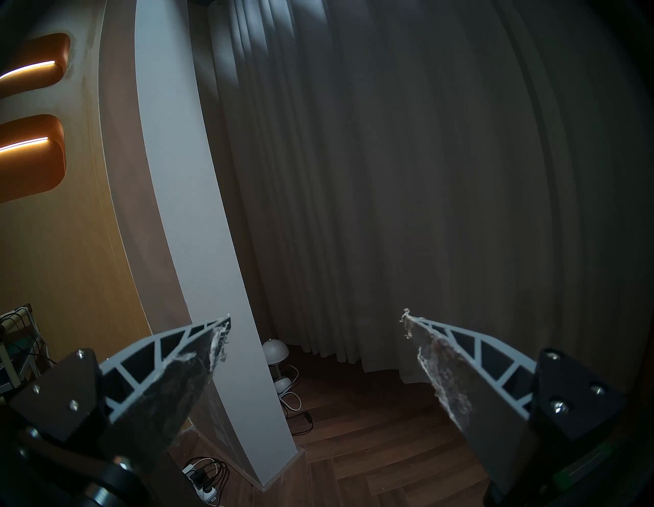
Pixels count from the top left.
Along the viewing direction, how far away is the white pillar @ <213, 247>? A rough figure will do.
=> Close to 76 centimeters.
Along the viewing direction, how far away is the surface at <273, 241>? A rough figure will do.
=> Close to 173 centimeters.
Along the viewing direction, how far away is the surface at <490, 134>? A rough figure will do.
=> Close to 83 centimeters.
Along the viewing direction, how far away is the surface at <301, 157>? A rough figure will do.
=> Close to 138 centimeters.
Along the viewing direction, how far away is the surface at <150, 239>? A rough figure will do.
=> Close to 73 centimeters.
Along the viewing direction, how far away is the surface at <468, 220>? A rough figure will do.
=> Close to 95 centimeters.
